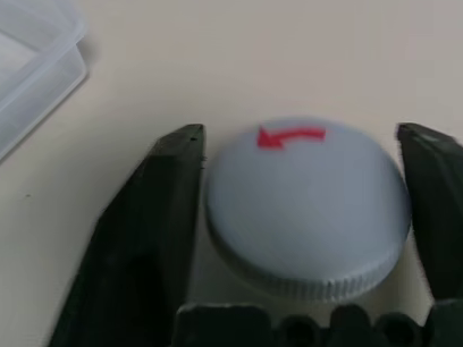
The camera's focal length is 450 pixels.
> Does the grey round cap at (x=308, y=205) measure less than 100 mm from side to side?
Yes
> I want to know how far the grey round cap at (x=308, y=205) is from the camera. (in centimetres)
Its depth is about 10.3 cm.
